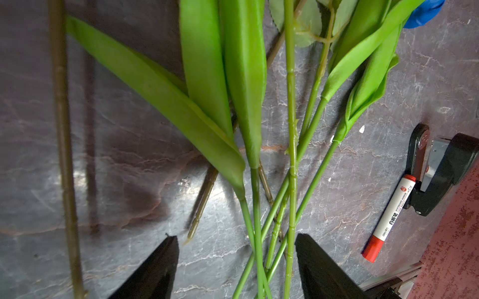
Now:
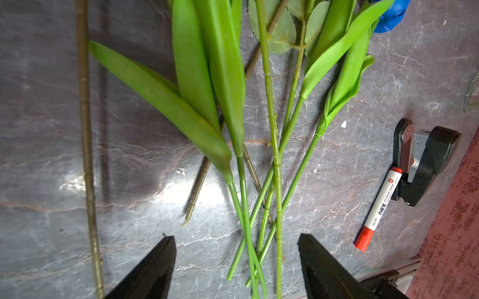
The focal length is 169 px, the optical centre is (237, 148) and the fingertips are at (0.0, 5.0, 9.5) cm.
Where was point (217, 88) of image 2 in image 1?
[233, 85]
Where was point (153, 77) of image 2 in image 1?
[153, 69]
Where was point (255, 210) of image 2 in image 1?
[267, 224]
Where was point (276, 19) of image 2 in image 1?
[300, 6]
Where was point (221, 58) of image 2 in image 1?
[242, 45]
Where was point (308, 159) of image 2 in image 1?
[325, 167]
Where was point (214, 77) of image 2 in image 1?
[230, 72]
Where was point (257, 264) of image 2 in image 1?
[265, 281]
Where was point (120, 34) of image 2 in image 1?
[111, 13]
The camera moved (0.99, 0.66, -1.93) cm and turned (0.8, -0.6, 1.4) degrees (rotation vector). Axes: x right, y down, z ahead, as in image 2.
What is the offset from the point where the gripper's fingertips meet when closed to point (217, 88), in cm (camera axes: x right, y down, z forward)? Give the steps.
In image 1: (233, 85)
Lens distortion: small
With the camera's turn undone = (233, 85) rotated by (-0.8, 0.6, -1.4) degrees = (233, 88)
Disparity in x = 233 − 217 = 16 px
Pixels from centre = 233 − 237 = -4 px
Depth = (focal length × move right − pixels from centre × move ahead) ÷ disparity = (169 × 0.99 − (-4) × (-1.93)) ÷ 16 = (167.31 − 7.72) ÷ 16 = 159.59 ÷ 16 = 10.0 cm
Right of the camera ≈ -1.2 cm
Down from the camera ≈ -3.3 cm
Offset = (right, down, depth) − fingertips = (-1.2, -3.3, 10.0) − (0.0, 5.0, 9.5) = (-1.2, -8.3, 0.5) cm
Between the fingers? no
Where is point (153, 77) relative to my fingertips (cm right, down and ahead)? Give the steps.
In image 1: (153, 69)
Lens distortion: small
With the camera's turn undone = (153, 69) rotated by (-0.8, 0.6, -1.4) degrees = (154, 74)
Disparity in y = 74 − 77 = -3 px, too small to triangulate
Depth by eye ≈ 8.6 cm
Right of the camera ≈ -4.3 cm
Down from the camera ≈ -3.4 cm
Offset = (right, down, depth) − fingertips = (-4.3, -3.4, 8.6) − (0.0, 5.0, 9.5) = (-4.3, -8.4, -0.9) cm
Between the fingers? no
